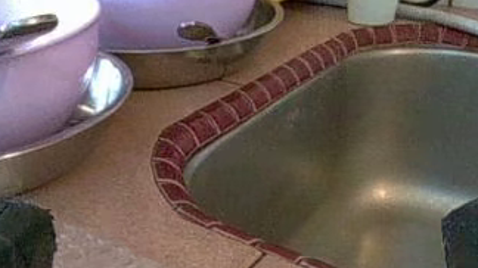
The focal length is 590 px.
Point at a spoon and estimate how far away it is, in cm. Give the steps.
Location: (196, 31)
Edge pixels: (177, 27), (220, 37)
Apparent size = sqrt((220 - 177)^2 + (37 - 27)^2) = 44 px
True size ≈ 2.7 cm
Distance from the camera = focal length * true size / apparent size = 590 * 2.7 / 44 = 36.2 cm
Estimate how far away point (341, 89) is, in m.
0.454
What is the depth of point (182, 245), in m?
0.225
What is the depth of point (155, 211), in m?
0.246
